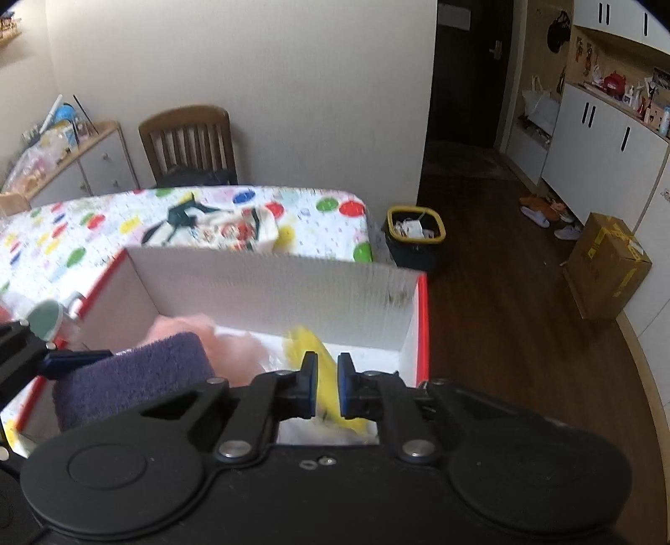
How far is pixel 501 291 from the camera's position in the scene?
126.7 centimetres

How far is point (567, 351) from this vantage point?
1.02m

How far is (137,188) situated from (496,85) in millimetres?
2695

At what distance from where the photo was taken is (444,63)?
1.88 meters

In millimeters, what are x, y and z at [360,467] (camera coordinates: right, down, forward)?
(6, 36, 55)

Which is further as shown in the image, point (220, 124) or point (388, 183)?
point (388, 183)

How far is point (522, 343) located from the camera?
1.07 m

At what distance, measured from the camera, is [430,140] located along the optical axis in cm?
236.0

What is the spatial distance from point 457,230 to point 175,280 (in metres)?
1.58

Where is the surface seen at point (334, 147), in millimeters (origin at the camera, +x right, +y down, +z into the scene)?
(20, -513, 1081)

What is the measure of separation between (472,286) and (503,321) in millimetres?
219

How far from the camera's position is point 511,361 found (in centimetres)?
102.4

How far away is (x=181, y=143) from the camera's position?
1048 mm

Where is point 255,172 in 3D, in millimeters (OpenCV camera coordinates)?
(-293, -450, 1159)

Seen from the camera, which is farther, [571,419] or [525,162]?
[525,162]

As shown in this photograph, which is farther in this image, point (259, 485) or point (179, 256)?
point (179, 256)

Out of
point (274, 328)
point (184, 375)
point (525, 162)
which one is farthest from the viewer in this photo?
point (525, 162)

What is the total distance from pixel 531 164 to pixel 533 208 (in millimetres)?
488

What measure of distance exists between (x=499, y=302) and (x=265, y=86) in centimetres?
127.2

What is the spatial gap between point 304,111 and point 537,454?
114.4 cm

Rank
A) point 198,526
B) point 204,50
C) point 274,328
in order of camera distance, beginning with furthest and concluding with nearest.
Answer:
point 204,50 → point 274,328 → point 198,526

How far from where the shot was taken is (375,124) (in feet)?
3.29

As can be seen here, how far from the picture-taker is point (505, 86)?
192.0 centimetres
